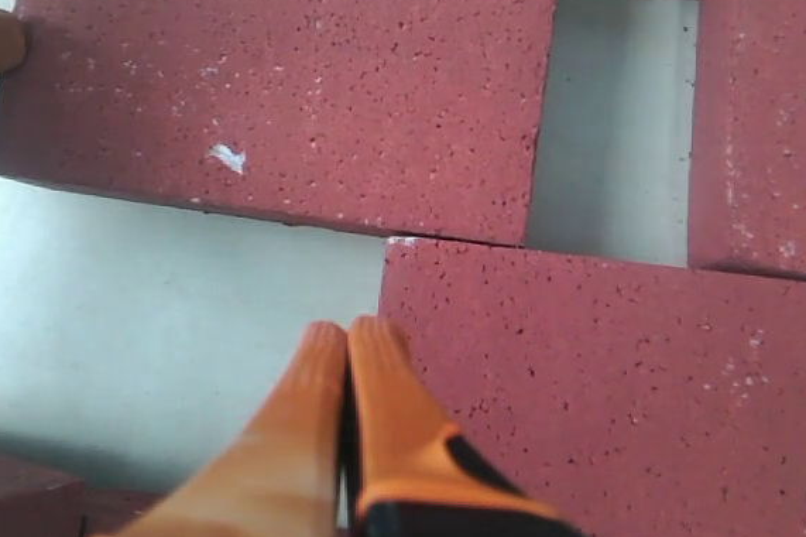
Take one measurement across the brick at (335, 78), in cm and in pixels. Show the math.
Actual size ~ 22.1 cm
Edge pixels: (28, 56), (540, 94)
Apparent size = sqrt((540 - 28)**2 + (94 - 56)**2) = 513 px
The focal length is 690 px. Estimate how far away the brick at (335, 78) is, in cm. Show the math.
Distance from the camera = focal length * actual size / apparent size = 690 * 22.1 / 513 = 29.7 cm
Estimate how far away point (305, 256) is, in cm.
31.7
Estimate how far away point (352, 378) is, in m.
0.095
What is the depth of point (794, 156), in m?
0.235
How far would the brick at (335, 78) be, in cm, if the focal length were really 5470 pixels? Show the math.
Distance from the camera = focal length * actual size / apparent size = 5470 * 22.1 / 513 = 235.6 cm
